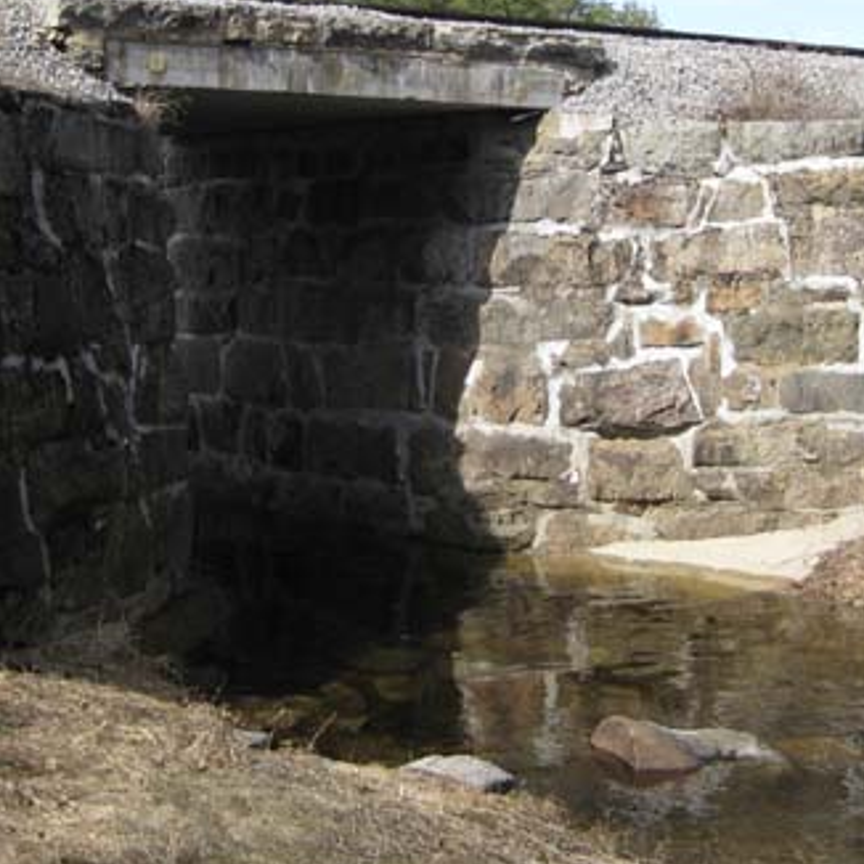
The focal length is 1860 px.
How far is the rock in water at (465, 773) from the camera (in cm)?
603.1
